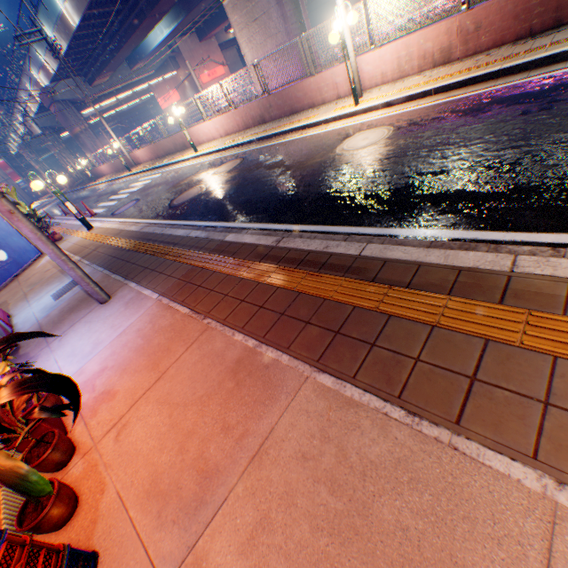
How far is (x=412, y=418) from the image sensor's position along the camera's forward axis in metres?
1.79

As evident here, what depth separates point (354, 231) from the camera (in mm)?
4039

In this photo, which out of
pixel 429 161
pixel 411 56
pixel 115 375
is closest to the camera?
pixel 115 375

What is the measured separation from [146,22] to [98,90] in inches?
619

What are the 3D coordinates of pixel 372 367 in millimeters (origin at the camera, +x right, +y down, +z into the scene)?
(668, 634, 2148)

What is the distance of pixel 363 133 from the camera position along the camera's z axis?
725 cm

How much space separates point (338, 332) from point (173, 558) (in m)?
1.88

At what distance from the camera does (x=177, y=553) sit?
175cm

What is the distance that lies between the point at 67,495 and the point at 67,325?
3709mm

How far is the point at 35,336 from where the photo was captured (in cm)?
208

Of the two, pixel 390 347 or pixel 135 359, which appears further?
pixel 135 359

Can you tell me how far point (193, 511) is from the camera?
1.89 metres

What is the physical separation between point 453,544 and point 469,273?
6.21 ft

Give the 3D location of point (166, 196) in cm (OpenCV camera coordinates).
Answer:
(-463, -344, 1117)

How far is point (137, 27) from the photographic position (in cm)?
2188

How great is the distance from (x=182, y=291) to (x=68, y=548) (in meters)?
2.94

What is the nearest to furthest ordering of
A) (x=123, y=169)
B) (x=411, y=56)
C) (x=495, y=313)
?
1. (x=495, y=313)
2. (x=411, y=56)
3. (x=123, y=169)

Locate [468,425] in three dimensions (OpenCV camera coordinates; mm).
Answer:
(1068, 821, 1647)

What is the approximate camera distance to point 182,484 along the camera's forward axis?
206 cm

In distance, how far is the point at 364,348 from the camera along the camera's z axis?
230 centimetres

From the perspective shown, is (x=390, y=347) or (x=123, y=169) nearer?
(x=390, y=347)

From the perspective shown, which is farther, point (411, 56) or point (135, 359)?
point (411, 56)

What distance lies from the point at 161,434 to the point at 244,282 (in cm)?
193
